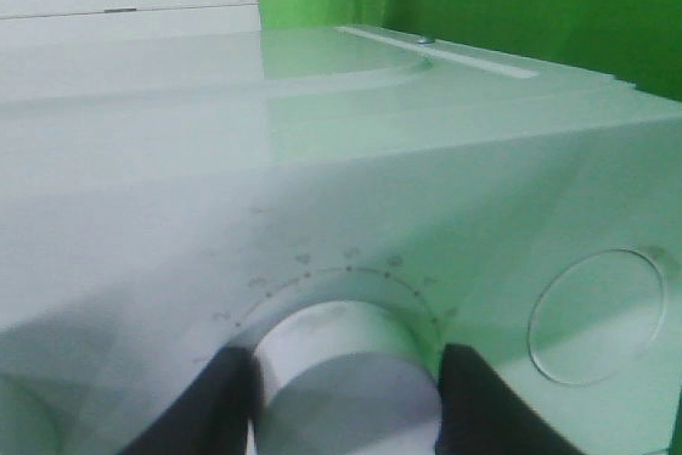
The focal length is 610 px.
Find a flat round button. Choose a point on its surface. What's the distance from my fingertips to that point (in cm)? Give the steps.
Where the fingertips would meet: at (339, 400), depth ≈ 12.0 cm
Flat round button: at (598, 319), depth ≈ 13.2 cm
Ahead = object depth - fingertip depth = 13.2 - 12.0 = 1.2 cm
Right of the fingertips ≈ 5.6 cm
Down from the fingertips ≈ -1.5 cm
Distance = √(ahead² + right² + down²) = √(1.2² + 5.6² + (-1.5)²) = 5.9 cm
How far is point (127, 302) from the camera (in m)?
0.108
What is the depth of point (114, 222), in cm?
10.2
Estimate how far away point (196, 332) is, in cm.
11.3
